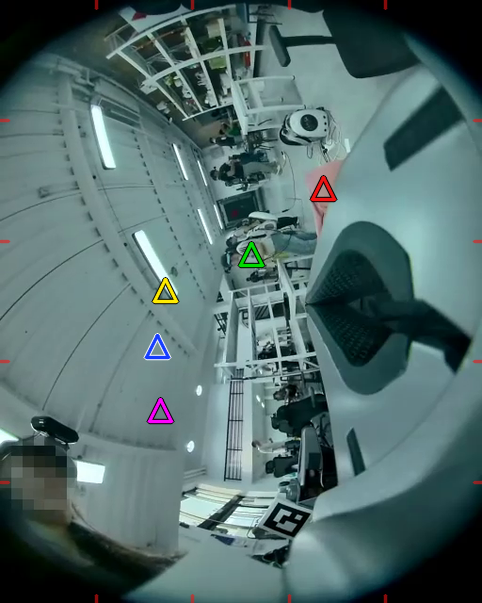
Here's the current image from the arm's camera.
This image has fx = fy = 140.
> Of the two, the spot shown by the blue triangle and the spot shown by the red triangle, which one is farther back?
Farther: the spot shown by the blue triangle
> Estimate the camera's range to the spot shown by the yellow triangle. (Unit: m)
2.14m, roughly.
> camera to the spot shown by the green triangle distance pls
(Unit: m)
Somewhere near 1.74m.
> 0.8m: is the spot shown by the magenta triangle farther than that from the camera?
Yes
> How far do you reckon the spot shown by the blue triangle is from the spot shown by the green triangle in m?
2.11m
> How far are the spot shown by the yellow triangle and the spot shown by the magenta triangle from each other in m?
Best guess: 2.00m.
